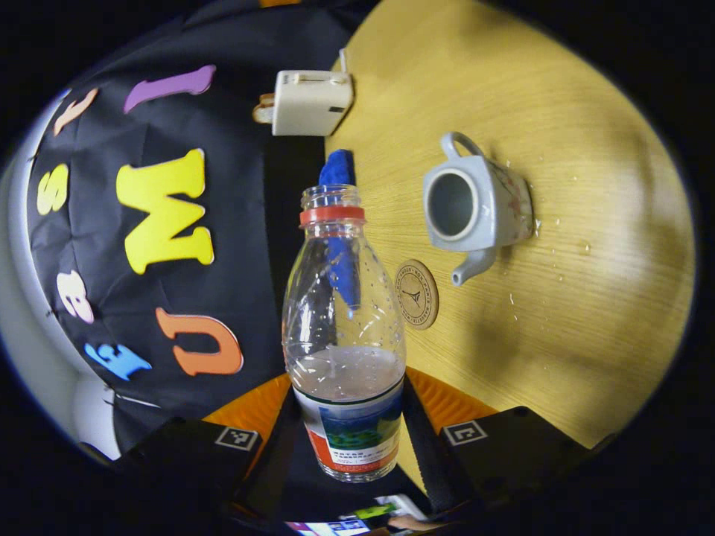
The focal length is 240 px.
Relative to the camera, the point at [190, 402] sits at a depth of 610 mm.
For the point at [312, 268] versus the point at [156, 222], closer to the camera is the point at [312, 268].
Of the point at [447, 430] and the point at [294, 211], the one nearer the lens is the point at [447, 430].
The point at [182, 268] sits 546 mm from the camera.
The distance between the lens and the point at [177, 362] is 606 mm.
